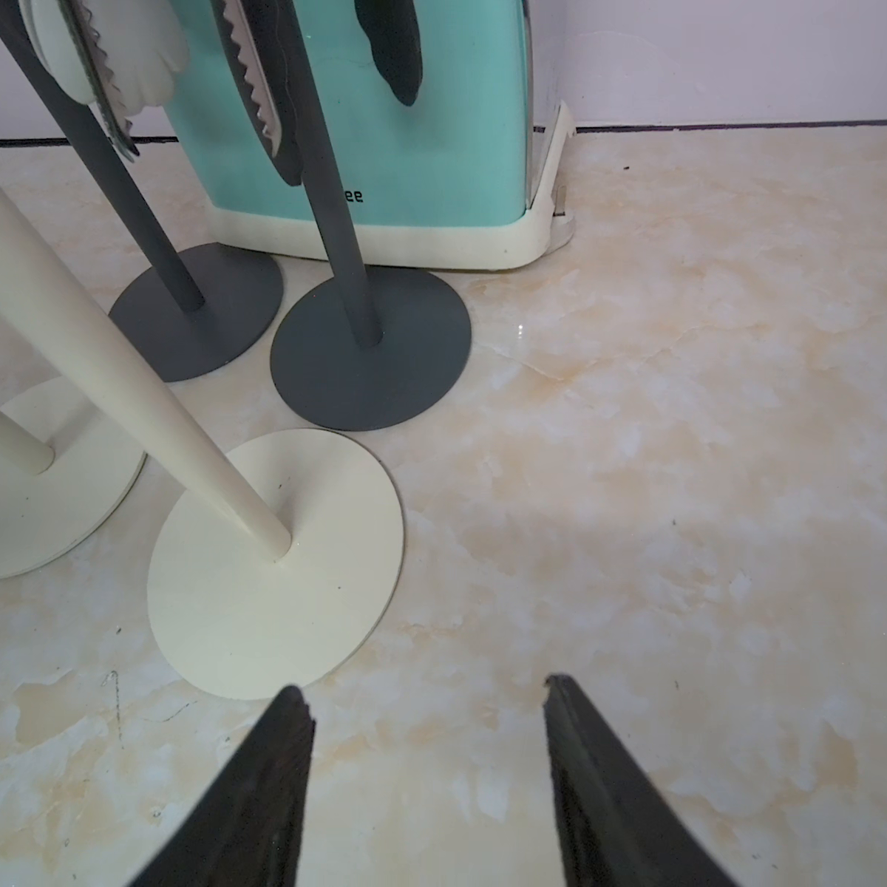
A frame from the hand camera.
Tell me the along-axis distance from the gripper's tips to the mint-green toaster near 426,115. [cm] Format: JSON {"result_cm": 26.4}
